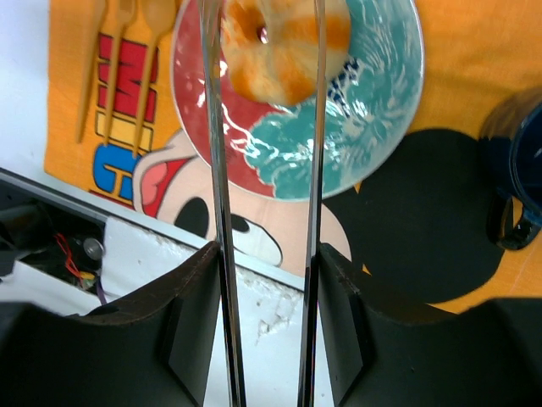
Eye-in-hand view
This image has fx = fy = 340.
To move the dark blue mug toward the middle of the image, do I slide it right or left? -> left
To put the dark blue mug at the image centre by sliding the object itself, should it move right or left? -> left
